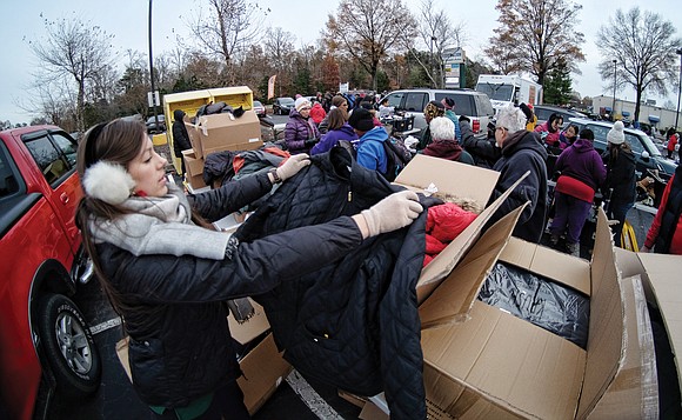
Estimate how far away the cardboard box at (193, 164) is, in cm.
500.8
